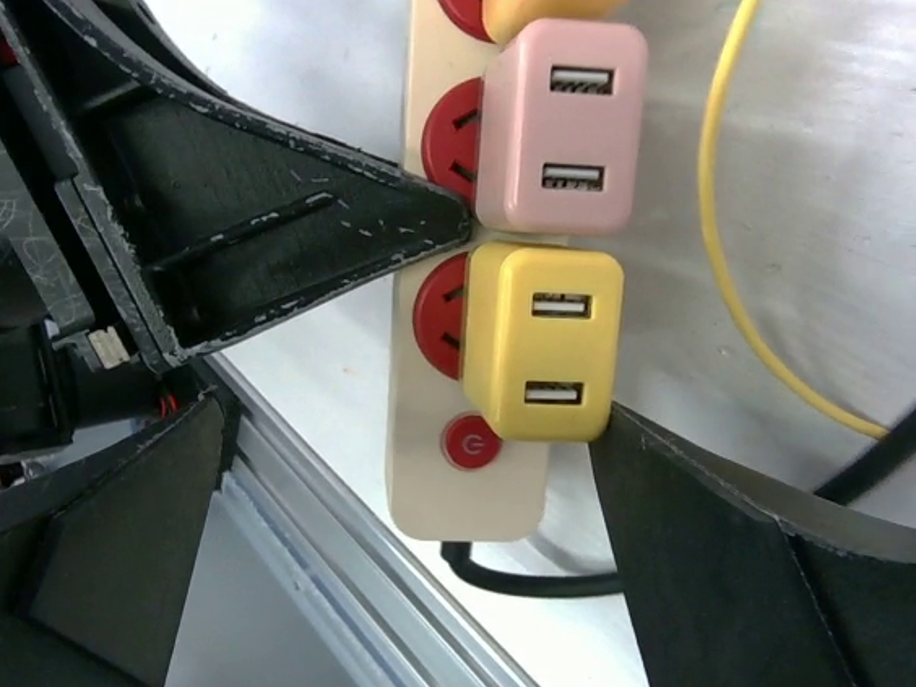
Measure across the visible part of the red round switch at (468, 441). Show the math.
Real size ≈ 1.5 cm
Opposite edges: (452, 422), (488, 464)
Size in pixels = √((488 - 452)² + (464 - 422)²) = 55 px
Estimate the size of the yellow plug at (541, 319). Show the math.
Real size ≈ 4.0 cm
Opposite edges: (530, 439), (548, 247)
Size in pixels = √((548 - 530)² + (439 - 247)²) = 193 px
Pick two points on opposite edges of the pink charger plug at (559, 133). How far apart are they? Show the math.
Real size ≈ 3.9 cm
Opposite edges: (550, 233), (570, 20)
Size in pixels = √((570 - 550)² + (233 - 20)²) = 214 px
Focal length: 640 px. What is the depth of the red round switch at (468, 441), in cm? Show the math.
Distance from the camera = focal length × real size / size in pixels = 640 × 1.5 / 55 = 17.5 cm
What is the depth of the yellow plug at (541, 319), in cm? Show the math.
Distance from the camera = focal length × real size / size in pixels = 640 × 4.0 / 193 = 13.3 cm
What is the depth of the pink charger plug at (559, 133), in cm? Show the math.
Distance from the camera = focal length × real size / size in pixels = 640 × 3.9 / 214 = 11.7 cm
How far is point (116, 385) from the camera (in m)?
0.391
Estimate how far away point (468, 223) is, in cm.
16.0
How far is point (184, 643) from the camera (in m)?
0.479
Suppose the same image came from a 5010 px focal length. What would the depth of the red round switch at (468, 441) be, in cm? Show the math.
Distance from the camera = focal length × real size / size in pixels = 5010 × 1.5 / 55 = 136.6 cm
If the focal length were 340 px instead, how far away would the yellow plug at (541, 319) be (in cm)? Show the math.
Distance from the camera = focal length × real size / size in pixels = 340 × 4.0 / 193 = 7.0 cm
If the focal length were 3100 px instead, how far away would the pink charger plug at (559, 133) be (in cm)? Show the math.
Distance from the camera = focal length × real size / size in pixels = 3100 × 3.9 / 214 = 56.5 cm
